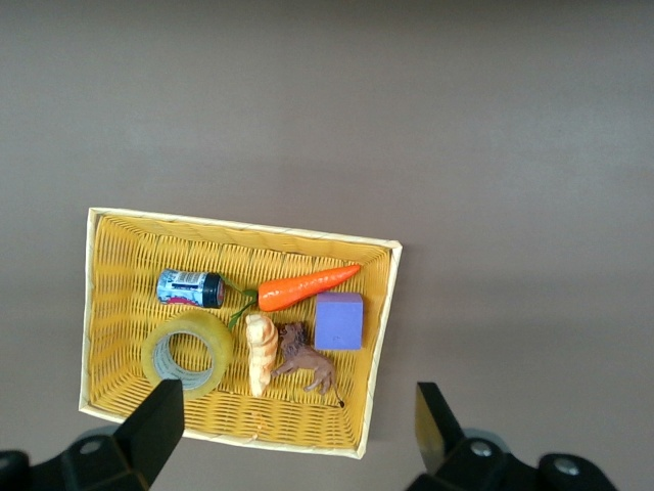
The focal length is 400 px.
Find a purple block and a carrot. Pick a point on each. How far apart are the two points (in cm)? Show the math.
Purple block: at (339, 311), depth ~ 50.1 cm
Carrot: at (278, 294), depth ~ 52.7 cm
Offset in the image plane ~ 8.3 cm
Depth offset = 52.7 - 50.1 = 2.6 cm
Total distance = sqrt(offset in the image plane**2 + depth offset**2) = sqrt(8.3**2 + 2.6**2) = 8.7 cm
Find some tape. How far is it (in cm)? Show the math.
Position in the image: (200, 324)
Edges: (151, 332), (224, 372)
Size in pixels = sqrt((224 - 151)**2 + (372 - 332)**2) = 83 px
True size ~ 10.9 cm
Depth = focal length * true size / size in pixels = 400 * 10.9 / 83 = 52.5 cm
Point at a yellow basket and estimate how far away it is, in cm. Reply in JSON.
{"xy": [133, 246], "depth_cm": 54.9}
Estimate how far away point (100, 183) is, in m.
0.552
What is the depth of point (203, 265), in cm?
55.6
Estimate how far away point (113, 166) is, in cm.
54.9
